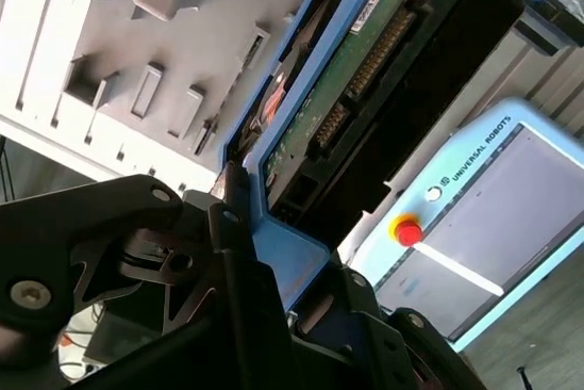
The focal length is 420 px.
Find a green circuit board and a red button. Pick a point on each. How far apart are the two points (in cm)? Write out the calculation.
Green circuit board: pixel (351, 57), depth ≈ 12.4 cm
Red button: pixel (407, 232), depth ≈ 46.5 cm
Difference in the image plane ≈ 15.8 cm
Depth difference = 46.5 − 12.4 = 34.1 cm
Total distance = √(difference in the image plane² + depth difference²) = √(15.8² + 34.1²) = 37.6 cm
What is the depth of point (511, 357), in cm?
176.2
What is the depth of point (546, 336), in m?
1.699
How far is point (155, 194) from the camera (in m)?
0.113
